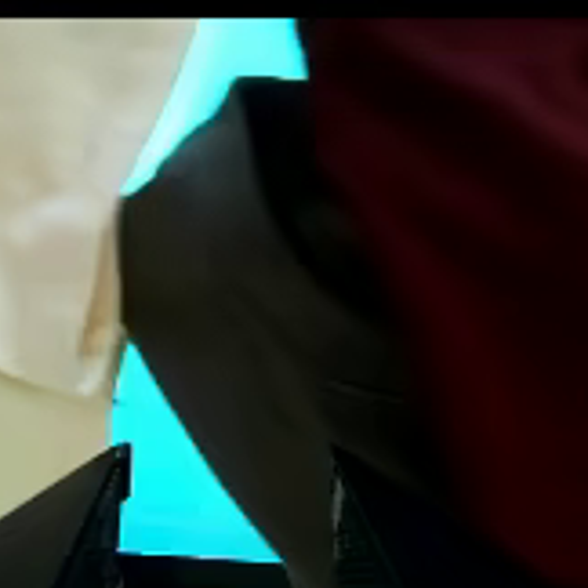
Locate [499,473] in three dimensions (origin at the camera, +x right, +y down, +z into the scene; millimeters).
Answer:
(60, 53, 249)

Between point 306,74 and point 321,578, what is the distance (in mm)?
168

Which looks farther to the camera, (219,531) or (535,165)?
(219,531)

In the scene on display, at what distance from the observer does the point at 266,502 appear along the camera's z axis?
284 millimetres

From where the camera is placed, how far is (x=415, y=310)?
9.36 inches

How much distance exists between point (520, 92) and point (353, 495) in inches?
5.21

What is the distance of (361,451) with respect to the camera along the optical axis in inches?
10.70

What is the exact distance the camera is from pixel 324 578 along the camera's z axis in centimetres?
28.7

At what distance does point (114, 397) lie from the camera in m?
0.294

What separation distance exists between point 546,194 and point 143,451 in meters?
0.164

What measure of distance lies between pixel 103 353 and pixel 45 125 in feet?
0.259

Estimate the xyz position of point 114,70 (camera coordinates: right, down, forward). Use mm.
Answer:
(-58, -72, 273)

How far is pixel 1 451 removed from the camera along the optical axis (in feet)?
0.997

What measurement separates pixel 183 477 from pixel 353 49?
0.535ft

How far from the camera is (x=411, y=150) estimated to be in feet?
0.748

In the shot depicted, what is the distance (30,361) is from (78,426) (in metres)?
0.033

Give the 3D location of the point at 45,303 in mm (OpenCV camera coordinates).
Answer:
(-84, 3, 277)

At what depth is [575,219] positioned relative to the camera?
23.2cm

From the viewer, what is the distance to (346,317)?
0.851ft

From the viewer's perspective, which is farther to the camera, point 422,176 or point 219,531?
point 219,531
